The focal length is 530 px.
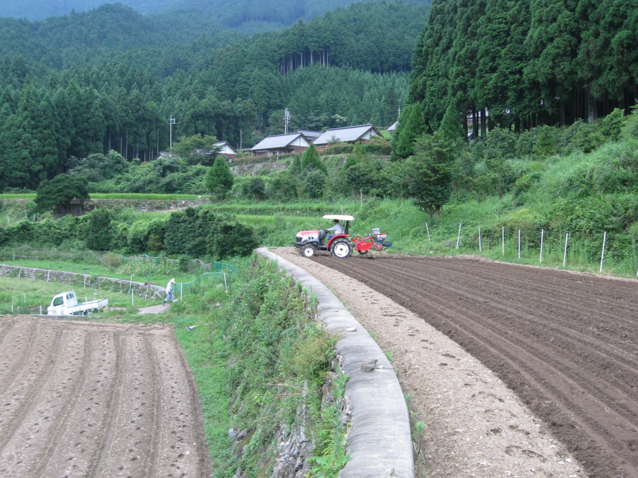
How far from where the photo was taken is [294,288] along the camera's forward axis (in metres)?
11.2

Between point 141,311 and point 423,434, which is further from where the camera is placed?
point 141,311

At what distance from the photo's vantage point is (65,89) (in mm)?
72994

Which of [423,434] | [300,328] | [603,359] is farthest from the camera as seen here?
[300,328]

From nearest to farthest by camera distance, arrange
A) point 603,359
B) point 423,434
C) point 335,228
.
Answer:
point 423,434, point 603,359, point 335,228

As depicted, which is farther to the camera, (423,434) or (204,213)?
(204,213)

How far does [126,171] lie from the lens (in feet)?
198

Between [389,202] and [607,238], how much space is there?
1527 centimetres

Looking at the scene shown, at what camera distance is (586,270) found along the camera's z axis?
47.0ft

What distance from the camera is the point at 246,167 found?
5867cm

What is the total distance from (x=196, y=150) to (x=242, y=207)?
24.6 meters

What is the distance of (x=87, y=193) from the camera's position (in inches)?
1719

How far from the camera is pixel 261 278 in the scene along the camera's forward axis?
572 inches

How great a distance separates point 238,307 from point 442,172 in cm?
1160

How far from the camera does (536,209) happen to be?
1943cm

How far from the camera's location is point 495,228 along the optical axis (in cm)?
1988

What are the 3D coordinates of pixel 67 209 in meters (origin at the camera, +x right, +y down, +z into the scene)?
(-20.23, -2.34, 42.20)

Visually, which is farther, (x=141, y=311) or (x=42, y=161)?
(x=42, y=161)

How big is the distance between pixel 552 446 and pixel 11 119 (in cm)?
6521

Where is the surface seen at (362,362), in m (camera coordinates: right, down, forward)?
(0.47, 1.35, 5.75)

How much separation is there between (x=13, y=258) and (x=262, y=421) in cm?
3052

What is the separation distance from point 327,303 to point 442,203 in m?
15.7

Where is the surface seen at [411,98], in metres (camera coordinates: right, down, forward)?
(8.07, -12.25, 46.10)
